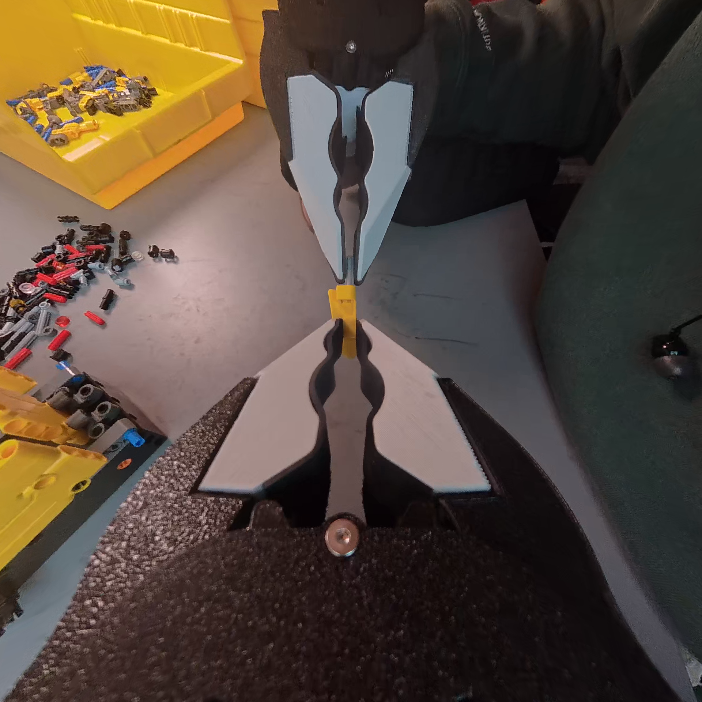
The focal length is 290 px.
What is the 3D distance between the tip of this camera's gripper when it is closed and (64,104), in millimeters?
491

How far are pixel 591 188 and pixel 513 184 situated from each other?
0.326 ft

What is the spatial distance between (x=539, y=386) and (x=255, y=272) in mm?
218

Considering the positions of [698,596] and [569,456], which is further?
[569,456]

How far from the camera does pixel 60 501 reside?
0.125m

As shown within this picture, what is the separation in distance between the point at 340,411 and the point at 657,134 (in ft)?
0.692

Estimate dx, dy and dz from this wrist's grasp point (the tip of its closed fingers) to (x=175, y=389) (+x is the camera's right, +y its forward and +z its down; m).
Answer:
(-0.113, 0.037, 0.039)

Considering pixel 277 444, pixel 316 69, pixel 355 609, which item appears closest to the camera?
pixel 355 609

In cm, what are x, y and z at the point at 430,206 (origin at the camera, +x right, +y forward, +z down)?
(6.6, 24.6, -12.1)

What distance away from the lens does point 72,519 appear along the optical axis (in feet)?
0.479

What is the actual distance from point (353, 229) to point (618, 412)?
0.222 m

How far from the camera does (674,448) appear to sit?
0.131 m

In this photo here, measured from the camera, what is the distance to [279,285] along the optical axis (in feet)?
0.749

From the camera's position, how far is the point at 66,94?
1.174 ft

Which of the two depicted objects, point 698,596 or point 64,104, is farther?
point 64,104

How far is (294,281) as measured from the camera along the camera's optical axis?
0.754 ft

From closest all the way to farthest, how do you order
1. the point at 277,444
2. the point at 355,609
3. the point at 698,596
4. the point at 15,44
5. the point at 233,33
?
1. the point at 355,609
2. the point at 277,444
3. the point at 698,596
4. the point at 233,33
5. the point at 15,44

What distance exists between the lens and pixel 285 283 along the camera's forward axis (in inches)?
9.01

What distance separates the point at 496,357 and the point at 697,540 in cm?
11.4

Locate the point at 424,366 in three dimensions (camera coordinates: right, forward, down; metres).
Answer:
(0.025, 0.102, 0.005)

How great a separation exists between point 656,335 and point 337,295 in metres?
0.155

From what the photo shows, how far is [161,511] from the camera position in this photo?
0.196 ft

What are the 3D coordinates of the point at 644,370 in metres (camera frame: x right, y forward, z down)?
(0.143, 0.143, 0.009)

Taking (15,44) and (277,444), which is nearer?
(277,444)

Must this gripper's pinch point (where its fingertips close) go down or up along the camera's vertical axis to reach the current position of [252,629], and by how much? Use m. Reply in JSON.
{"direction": "down", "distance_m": 0.054}

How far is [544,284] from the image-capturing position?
0.194 metres

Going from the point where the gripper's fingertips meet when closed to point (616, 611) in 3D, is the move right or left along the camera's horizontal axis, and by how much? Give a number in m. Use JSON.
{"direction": "right", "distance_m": 0.043}
